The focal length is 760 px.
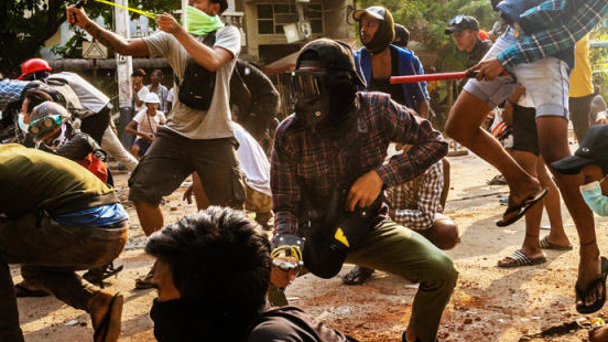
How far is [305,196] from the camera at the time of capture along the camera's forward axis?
12.3 feet

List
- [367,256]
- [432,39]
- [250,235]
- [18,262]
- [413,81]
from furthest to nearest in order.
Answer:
[432,39], [413,81], [18,262], [367,256], [250,235]

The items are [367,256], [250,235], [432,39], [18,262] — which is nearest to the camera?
[250,235]

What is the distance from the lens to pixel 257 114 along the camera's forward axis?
7178 millimetres

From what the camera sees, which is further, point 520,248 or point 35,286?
point 520,248

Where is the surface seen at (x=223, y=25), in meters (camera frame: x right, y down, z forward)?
(-0.62, -1.12, 5.86)

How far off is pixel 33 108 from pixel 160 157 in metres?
1.96

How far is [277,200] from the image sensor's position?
144 inches

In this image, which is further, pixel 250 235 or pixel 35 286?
pixel 35 286

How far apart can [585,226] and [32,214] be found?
10.1 ft

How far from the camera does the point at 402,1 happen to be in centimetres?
2228

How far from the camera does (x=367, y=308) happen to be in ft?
16.5

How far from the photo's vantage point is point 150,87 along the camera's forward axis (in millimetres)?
15598

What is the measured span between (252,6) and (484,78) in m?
25.3

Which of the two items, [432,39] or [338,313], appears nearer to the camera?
[338,313]

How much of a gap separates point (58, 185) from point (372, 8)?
9.24ft

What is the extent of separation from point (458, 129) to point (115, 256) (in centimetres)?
226

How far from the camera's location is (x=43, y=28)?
1960cm

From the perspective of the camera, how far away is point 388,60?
5980mm

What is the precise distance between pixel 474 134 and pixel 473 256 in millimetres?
1714

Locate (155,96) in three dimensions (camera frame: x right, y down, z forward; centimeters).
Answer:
(-269, -137, 1408)

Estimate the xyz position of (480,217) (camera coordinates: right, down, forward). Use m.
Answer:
(1.89, 0.50, 7.99)

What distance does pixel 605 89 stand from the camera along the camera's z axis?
25116 mm
